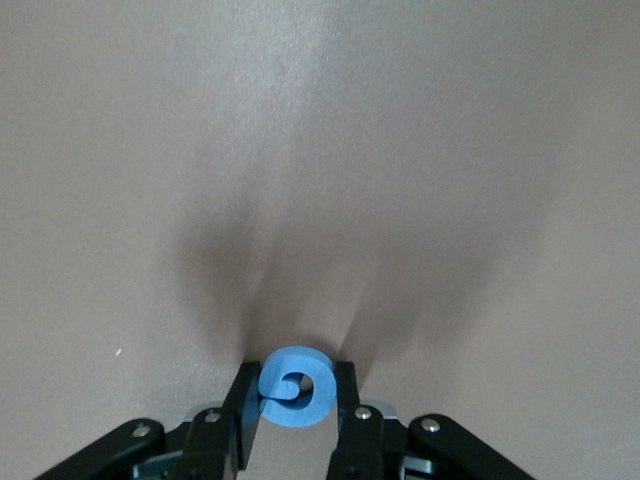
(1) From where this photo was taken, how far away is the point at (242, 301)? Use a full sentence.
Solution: The picture puts the point at (242, 301) at a depth of 152 millimeters.
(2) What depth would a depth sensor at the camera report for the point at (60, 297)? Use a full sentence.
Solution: The picture puts the point at (60, 297) at a depth of 150 millimeters.
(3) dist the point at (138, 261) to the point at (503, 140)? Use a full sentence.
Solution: The real-world distance between the point at (138, 261) and the point at (503, 140) is approximately 147 millimeters.
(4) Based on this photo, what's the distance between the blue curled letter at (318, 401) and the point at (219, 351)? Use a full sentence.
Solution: The 3D distance between the blue curled letter at (318, 401) and the point at (219, 351) comes to 44 millimeters.
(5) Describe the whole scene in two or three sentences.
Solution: A black two-fingered gripper holds a blue, curled piece shaped like a letter or number between its fingertips. Behind it is a plain greyish-beige surface with soft shadows spreading across it.
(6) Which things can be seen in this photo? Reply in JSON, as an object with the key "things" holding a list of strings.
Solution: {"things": ["black two-fingered gripper", "blue curled character-shaped piece", "plain greyish-beige surface"]}
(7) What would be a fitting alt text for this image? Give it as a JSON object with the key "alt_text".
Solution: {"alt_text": "A black robot gripper pinching a blue curled character-shaped piece in front of a plain greyish-beige surface with soft shadows."}
